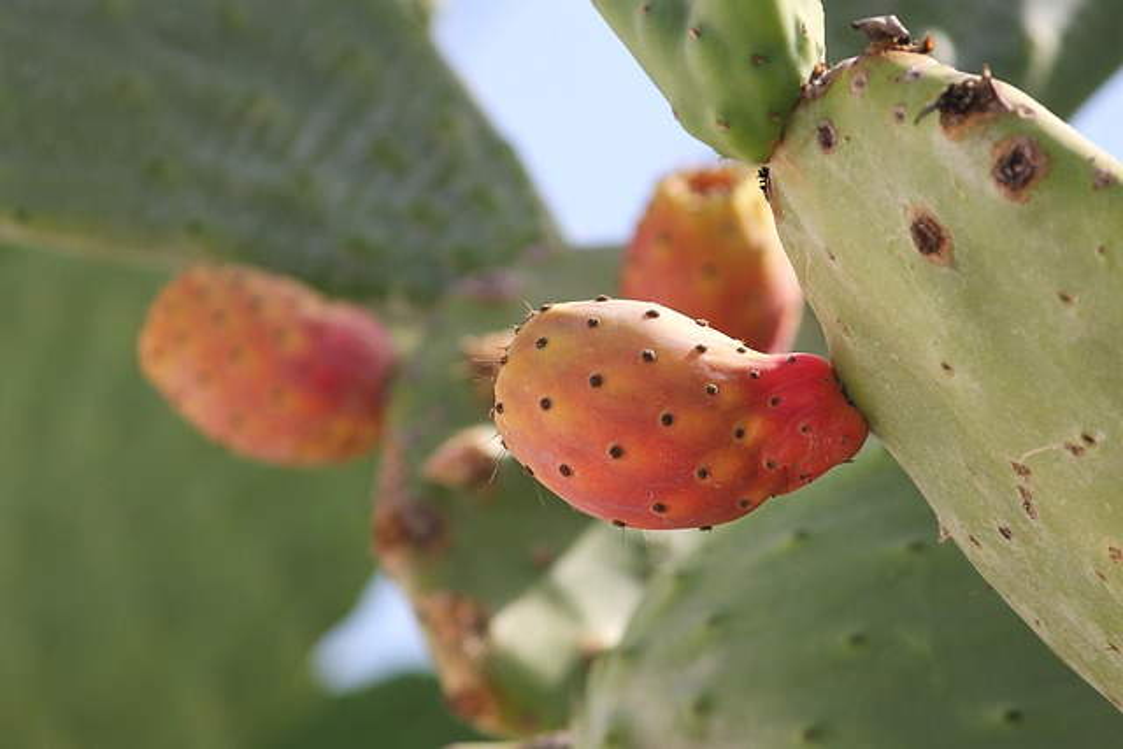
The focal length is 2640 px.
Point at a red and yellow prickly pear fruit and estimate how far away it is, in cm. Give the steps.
Position in the image: (665, 416)
Edge pixels: (497, 388), (858, 444)
Apparent size = sqrt((858 - 497)^2 + (444 - 388)^2) = 365 px
Physical size: about 7.8 cm
Distance from the camera = focal length * physical size / apparent size = 2640 * 7.8 / 365 = 56.4 cm
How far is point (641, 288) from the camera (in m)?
0.782
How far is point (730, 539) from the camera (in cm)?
68.6
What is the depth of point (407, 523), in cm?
82.2
